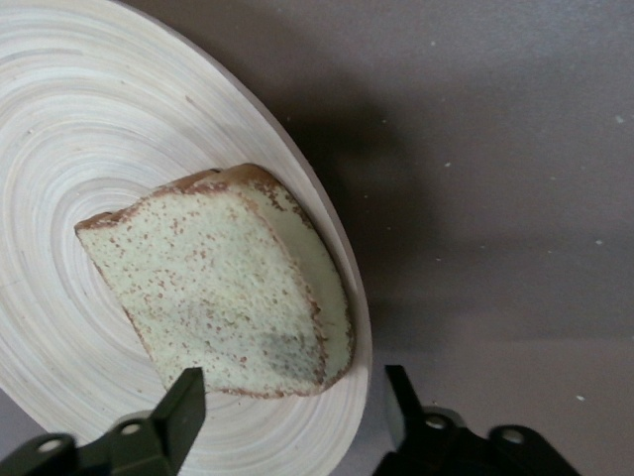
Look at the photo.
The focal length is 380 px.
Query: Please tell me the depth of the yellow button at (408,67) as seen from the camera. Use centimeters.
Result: No yellow button visible
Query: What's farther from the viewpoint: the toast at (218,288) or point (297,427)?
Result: Point (297,427)
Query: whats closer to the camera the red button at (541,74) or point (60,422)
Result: No red button visible
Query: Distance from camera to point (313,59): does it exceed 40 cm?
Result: No
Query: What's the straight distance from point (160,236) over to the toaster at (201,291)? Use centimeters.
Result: Not in frame
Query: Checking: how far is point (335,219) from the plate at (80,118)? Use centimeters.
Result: 14.1 cm
